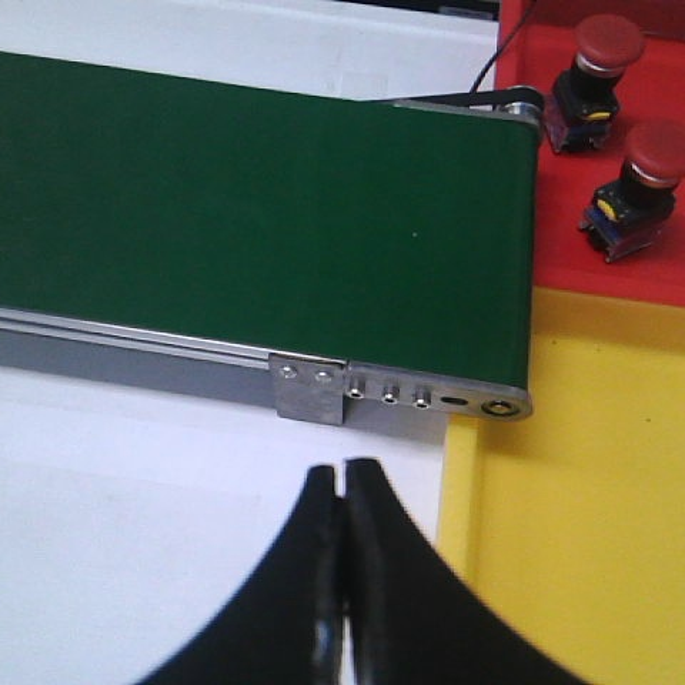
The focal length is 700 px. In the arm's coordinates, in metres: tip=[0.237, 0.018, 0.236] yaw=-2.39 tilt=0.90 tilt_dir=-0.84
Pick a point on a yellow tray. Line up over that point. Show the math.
Yellow tray: at (630, 514)
Where the gripper would land: (345, 667)
Offset right in the picture ≈ 0.137 m
Offset up in the picture ≈ 0.063 m
Picture right, in the arm's axes = (cos(yaw), sin(yaw)) = (cos(-2.39), sin(-2.39)) = (-0.731, -0.683)
Picture up, in the arm's axes = (-sin(yaw), cos(yaw)) = (0.683, -0.731)
Move = offset right * picture right + offset up * picture up = 0.137 * (-0.731, -0.683) + 0.063 * (0.683, -0.731) = (-0.057, -0.140) m
Goal = tip + move = (0.237, 0.018) + (-0.057, -0.140) = (0.180, -0.122) m
Length of the move = sqrt((-0.057)^2 + (-0.140)^2) = 0.151 m
Lined up before the move (within 0.02 m)? 0.151 >= 0.02, so no
